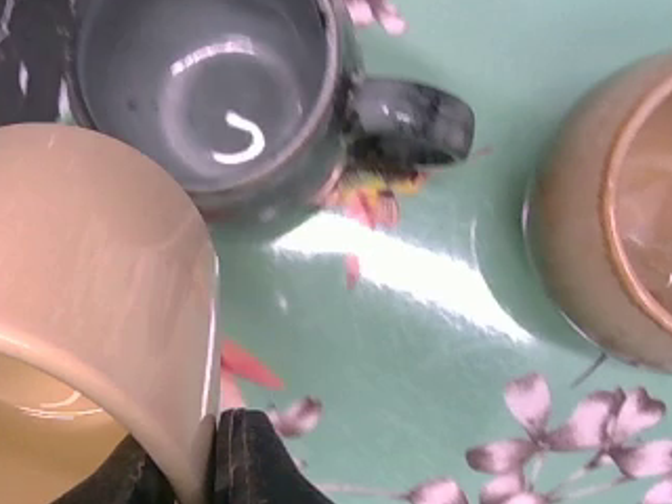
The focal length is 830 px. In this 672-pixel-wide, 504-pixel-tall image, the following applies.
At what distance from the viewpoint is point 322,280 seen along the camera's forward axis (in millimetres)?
325

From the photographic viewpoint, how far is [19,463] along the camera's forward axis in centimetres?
16.9

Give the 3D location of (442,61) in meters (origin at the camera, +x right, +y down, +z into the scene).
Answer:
(0.039, -0.071, 0.328)

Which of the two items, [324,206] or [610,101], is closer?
[610,101]

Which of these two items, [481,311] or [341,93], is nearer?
[341,93]

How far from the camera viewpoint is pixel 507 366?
32.5 centimetres

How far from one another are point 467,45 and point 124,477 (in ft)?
0.862

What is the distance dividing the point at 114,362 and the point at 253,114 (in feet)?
0.722

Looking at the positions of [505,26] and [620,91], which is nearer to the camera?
[620,91]

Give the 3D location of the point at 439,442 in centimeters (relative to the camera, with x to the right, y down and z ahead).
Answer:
(4.0, 7.4, 32.4)

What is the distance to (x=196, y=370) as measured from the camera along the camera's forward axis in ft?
0.430

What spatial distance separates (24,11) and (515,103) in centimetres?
19.7

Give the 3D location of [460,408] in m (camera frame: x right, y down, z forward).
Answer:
(0.048, 0.061, 0.325)

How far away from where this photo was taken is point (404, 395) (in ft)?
1.064

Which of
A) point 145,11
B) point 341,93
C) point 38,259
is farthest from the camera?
point 145,11

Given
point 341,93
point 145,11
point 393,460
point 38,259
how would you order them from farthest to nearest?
1. point 393,460
2. point 145,11
3. point 341,93
4. point 38,259

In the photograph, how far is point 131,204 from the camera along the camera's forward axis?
0.153 m

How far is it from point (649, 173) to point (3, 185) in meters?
0.244

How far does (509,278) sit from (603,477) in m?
0.086

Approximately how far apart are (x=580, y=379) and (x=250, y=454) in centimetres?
23.9

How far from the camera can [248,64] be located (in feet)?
1.042

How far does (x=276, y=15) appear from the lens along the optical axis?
0.292 m

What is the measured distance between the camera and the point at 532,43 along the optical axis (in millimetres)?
329
